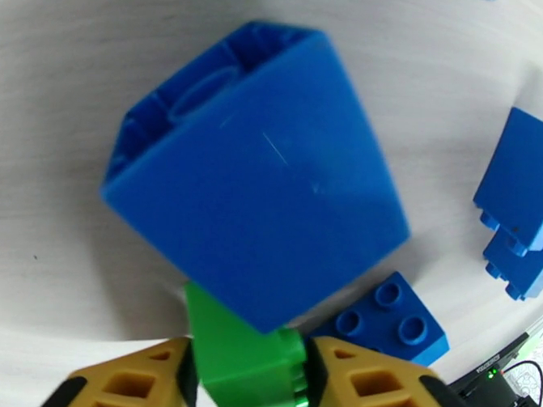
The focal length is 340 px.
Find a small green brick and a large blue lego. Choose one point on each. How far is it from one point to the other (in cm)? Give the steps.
Small green brick: pixel (249, 370), depth ≈ 6.1 cm
Large blue lego: pixel (247, 169), depth ≈ 3.9 cm
Difference in the image plane ≈ 3.8 cm
Depth difference = 6.1 − 3.9 = 2.2 cm
Total distance = √(difference in the image plane² + depth difference²) = √(3.8² + 2.2²) = 4.4 cm
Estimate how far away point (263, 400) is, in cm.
6.8
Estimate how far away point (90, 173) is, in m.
0.066
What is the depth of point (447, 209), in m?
0.098
